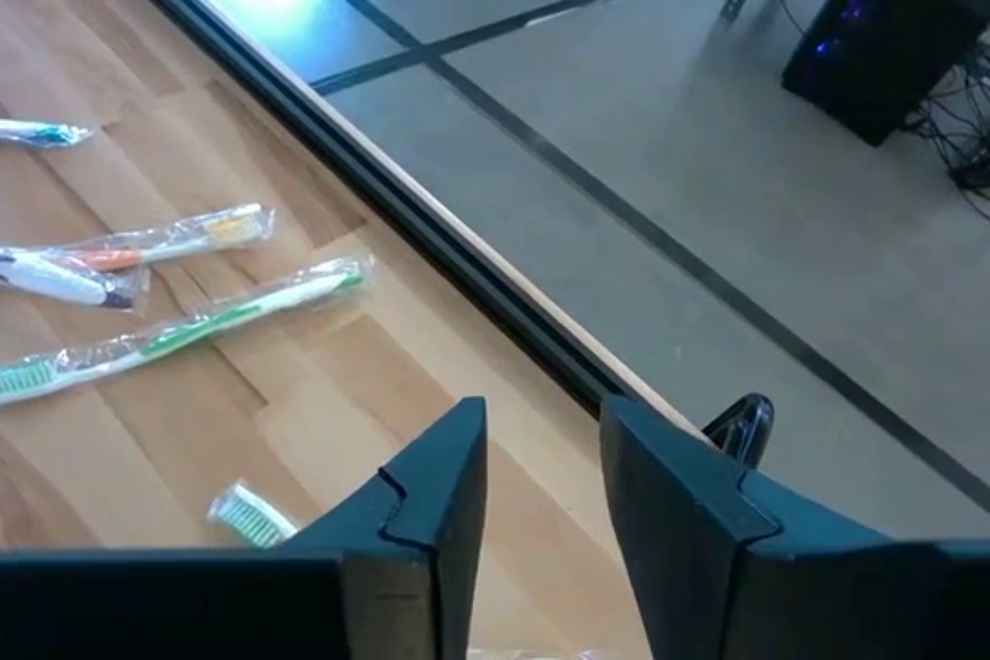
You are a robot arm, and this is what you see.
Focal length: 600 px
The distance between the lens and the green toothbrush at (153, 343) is 30.0 cm.
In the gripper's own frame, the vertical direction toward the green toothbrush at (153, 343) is down.
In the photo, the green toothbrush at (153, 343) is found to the left of the gripper.
